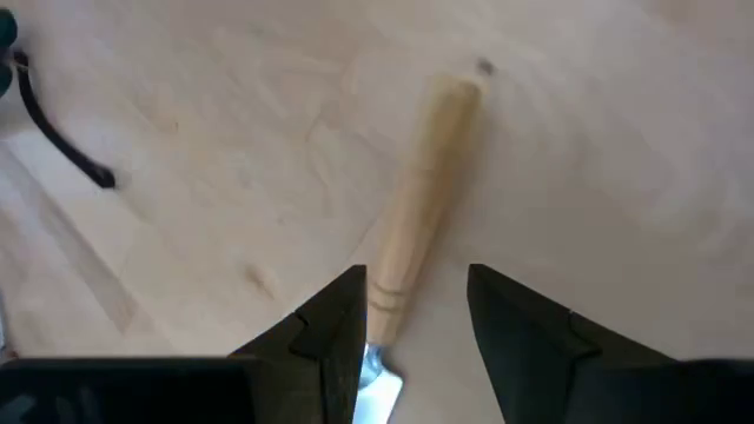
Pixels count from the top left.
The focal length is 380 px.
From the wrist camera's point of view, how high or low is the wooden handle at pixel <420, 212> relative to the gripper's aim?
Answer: Up 1.0 cm.
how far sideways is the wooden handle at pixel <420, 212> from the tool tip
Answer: Right 0.3 cm.
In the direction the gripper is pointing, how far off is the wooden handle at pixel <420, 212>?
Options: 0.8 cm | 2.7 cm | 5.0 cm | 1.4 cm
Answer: 2.7 cm
